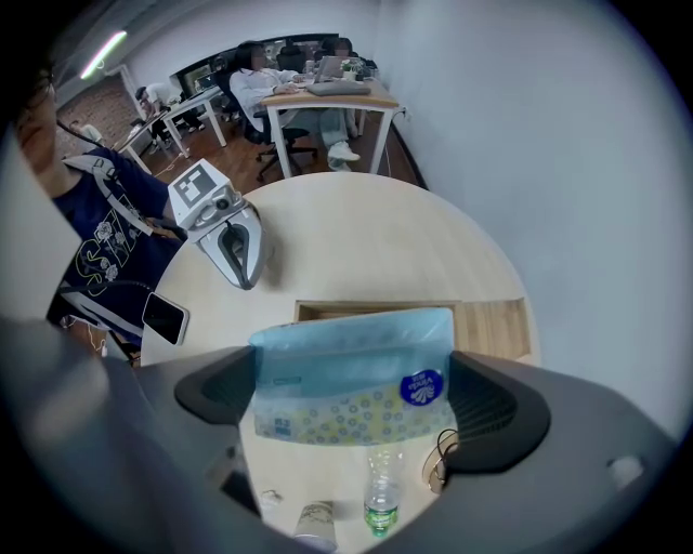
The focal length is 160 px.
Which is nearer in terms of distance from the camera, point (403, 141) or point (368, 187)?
point (368, 187)

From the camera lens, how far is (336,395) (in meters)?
0.066

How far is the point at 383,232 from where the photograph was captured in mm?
334

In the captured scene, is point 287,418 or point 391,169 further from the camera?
point 391,169

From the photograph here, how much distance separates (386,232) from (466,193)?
3.266ft

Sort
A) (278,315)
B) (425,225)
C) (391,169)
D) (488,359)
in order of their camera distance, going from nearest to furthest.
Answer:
(488,359) → (278,315) → (425,225) → (391,169)

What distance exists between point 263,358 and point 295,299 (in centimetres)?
20.4

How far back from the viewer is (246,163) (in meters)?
1.394

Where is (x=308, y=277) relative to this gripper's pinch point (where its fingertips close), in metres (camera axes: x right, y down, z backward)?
(-0.067, -0.045, -0.181)

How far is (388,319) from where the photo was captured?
77 mm

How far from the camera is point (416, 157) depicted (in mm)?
1400

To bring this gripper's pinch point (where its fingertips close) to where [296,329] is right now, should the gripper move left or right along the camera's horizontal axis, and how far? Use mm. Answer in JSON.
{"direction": "left", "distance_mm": 20}

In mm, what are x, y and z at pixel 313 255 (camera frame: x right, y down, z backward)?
(-67, -33, -303)

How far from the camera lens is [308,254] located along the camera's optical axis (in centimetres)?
30.3

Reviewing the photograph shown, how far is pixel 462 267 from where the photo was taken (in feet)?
1.057

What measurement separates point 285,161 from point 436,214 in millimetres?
1177

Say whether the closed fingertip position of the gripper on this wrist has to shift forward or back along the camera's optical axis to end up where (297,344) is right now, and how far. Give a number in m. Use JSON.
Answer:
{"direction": "back", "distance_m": 0.030}

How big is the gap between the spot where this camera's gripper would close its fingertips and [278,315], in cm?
19.2

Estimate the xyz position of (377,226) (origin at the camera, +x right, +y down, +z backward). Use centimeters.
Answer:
(6.0, -9.9, -33.7)

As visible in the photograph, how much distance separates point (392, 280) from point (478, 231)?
0.304m

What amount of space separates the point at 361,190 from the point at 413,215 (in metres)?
0.138

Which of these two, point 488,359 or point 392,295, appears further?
point 392,295

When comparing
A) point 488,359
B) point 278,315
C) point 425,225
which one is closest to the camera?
point 488,359

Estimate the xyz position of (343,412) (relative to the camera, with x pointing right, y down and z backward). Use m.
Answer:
(-0.002, 0.065, -0.062)

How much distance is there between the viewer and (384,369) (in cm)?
6.9

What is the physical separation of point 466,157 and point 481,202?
34.8cm

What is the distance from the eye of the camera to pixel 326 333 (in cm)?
7.8
